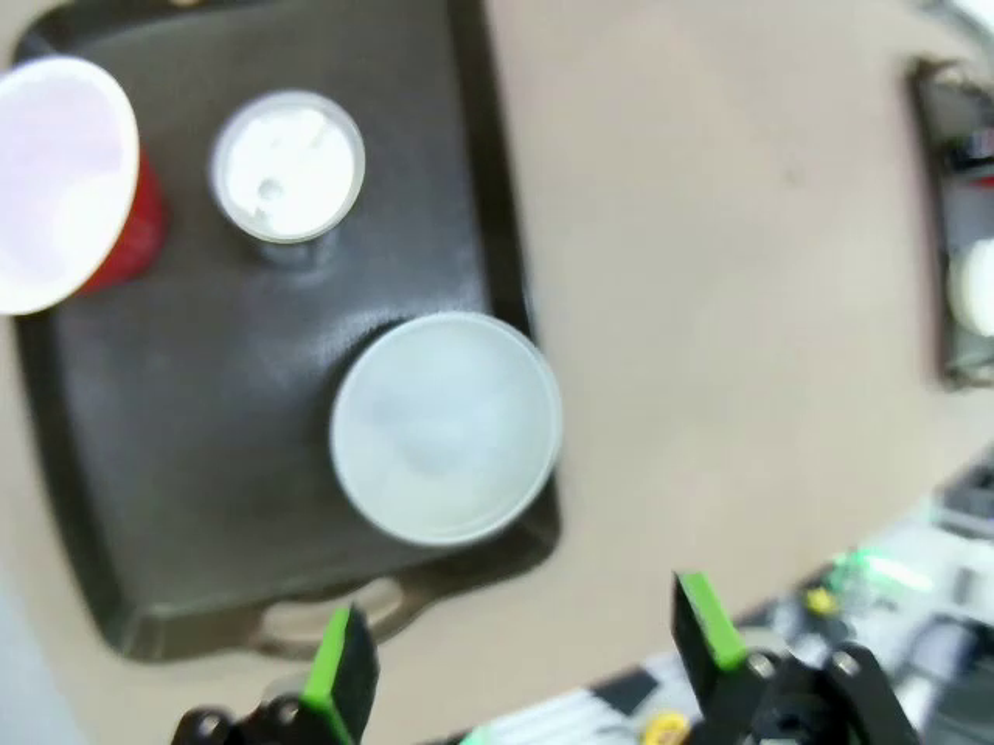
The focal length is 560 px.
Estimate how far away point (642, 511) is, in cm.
37.8
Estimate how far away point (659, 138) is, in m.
0.348
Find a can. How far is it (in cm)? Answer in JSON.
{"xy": [288, 166], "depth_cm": 17.2}
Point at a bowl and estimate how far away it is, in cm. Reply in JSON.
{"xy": [446, 427], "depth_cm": 31.1}
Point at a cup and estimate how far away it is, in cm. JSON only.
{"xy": [64, 179], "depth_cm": 15.3}
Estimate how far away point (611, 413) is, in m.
0.360
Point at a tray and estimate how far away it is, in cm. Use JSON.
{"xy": [187, 402], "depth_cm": 27.1}
